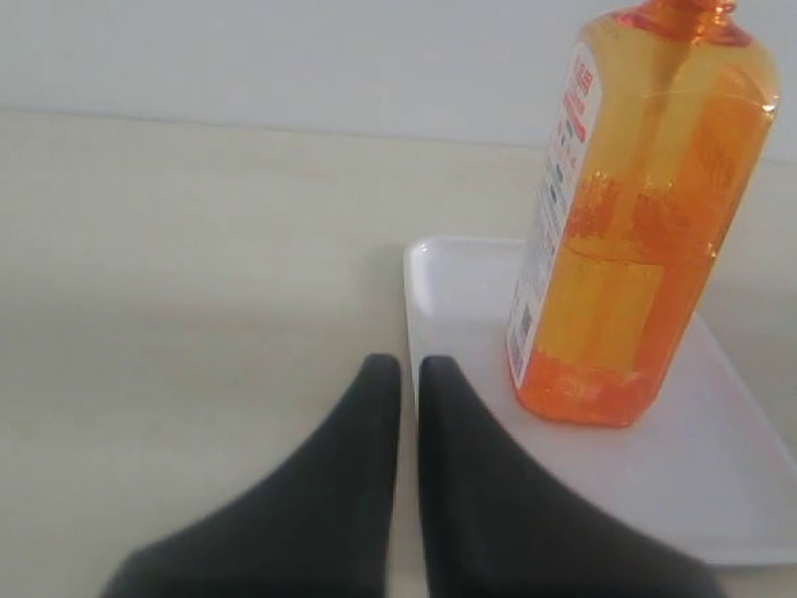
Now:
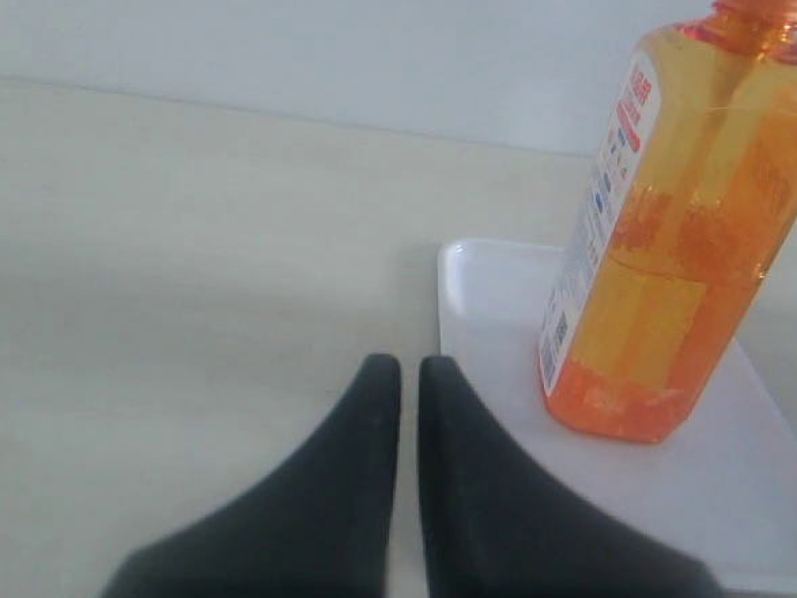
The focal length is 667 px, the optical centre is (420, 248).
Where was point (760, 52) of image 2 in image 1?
[696, 36]
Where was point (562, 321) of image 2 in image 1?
[526, 313]
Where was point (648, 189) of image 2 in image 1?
[597, 177]
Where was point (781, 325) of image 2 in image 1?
[742, 300]
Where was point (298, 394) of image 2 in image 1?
[268, 408]
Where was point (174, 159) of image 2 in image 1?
[128, 178]
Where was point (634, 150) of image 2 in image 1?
[581, 139]
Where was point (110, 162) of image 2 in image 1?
[62, 185]
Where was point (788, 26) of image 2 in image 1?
[720, 9]
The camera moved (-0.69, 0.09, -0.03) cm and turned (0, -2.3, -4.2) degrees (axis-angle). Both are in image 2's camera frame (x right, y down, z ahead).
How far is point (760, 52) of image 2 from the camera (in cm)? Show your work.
Same point in image 1: (696, 36)
Lens distortion: small
Corrected for the turn = (696, 36) rotated by (0, 2.3, 4.2) degrees = (743, 54)
Shift in x = 743 - 760 = -17 px
Pixels from centre = 743 - 420 = 323 px
Depth = (focal length * move right - pixels from centre * move ahead) / shift = (667 * (-0.69) - 323 * (-0.03)) / (-17) = (-460.23 - (-9.69)) / (-17) = -450.54 / (-17) = 26.5 cm
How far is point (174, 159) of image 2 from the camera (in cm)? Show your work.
Same point in image 1: (128, 178)
Lens distortion: small
Corrected for the turn = (128, 178) rotated by (0, 2.3, 4.2) degrees = (165, 159)
Shift in x = 165 - 174 = -9 px, too small to triangulate
Depth by eye: about 58.0 cm
